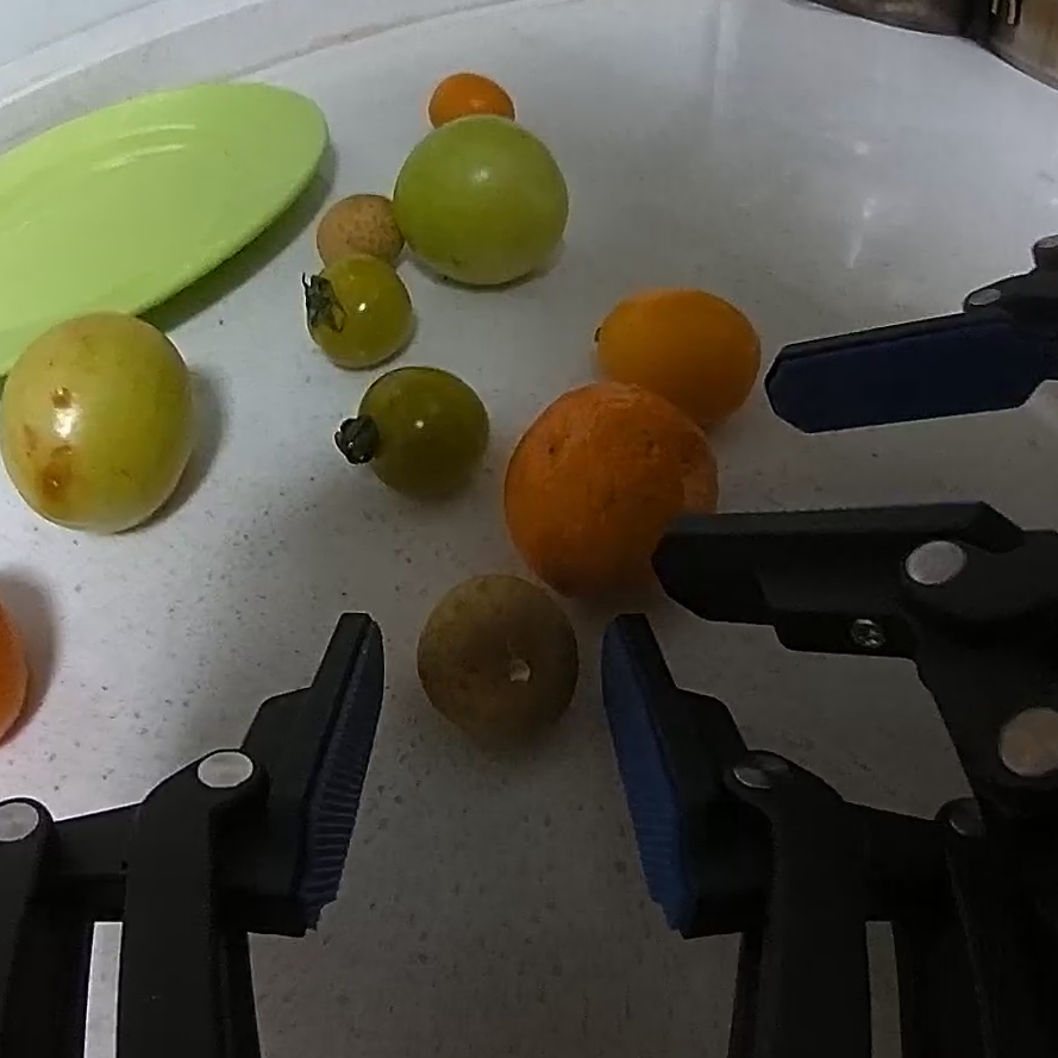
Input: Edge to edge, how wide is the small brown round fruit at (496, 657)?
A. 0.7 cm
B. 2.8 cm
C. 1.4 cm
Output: B.
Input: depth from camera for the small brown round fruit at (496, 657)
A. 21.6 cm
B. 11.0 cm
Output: B.
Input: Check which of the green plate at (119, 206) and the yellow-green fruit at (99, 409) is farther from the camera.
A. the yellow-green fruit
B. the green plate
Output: B.
